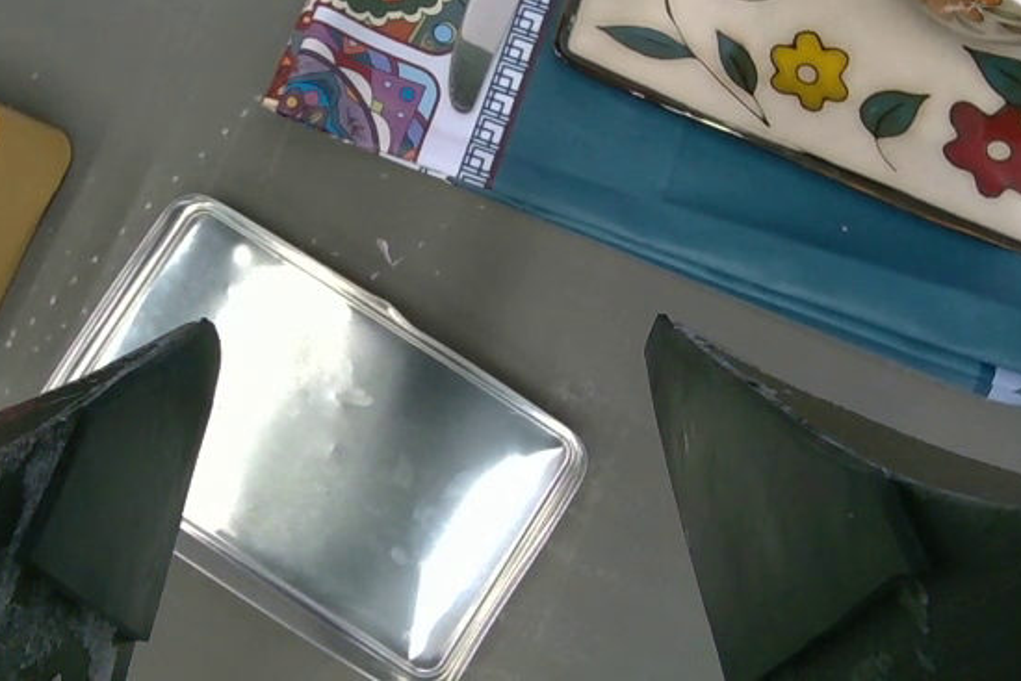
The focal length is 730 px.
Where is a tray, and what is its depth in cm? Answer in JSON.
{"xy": [379, 490], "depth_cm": 28.8}
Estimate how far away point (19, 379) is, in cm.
29.1
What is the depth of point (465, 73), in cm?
29.9
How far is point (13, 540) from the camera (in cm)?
7.8
